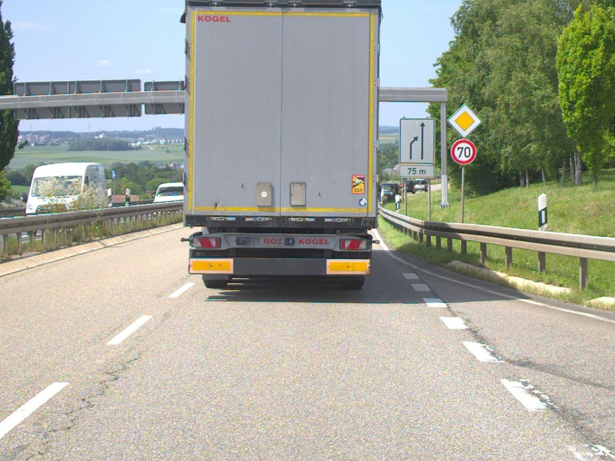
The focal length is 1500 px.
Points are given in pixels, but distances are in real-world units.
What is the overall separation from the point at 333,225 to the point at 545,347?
16.3ft

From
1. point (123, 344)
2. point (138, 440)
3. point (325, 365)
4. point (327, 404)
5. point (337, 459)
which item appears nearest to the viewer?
point (337, 459)

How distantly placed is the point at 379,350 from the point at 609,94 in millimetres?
39897

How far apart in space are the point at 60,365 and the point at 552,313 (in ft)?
25.5

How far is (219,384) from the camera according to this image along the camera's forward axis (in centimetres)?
1175

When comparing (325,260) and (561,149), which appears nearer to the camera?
(325,260)

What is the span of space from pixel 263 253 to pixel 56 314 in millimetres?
3296

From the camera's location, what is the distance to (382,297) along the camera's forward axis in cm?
2105

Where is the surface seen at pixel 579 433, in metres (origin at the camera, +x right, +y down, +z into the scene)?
(1.75, 1.30, 9.62)

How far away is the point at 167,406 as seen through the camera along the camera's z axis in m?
10.6

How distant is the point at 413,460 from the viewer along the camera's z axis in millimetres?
8621

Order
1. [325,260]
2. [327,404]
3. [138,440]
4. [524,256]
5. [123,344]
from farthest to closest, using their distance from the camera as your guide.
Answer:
[524,256] > [325,260] > [123,344] > [327,404] > [138,440]

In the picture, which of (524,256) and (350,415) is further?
(524,256)

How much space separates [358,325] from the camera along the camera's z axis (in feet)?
55.6

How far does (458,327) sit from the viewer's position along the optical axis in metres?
16.7

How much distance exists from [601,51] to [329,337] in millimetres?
38574

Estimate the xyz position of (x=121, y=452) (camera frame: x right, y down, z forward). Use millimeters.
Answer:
(-1082, 1284, 8763)

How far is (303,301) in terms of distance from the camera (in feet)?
65.5

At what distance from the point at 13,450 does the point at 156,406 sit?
1833 millimetres

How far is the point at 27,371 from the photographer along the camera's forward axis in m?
12.4

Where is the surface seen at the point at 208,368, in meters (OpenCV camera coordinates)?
(-0.84, 1.17, 12.80)

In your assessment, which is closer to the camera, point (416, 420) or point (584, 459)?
point (584, 459)

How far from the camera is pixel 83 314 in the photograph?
1789 centimetres
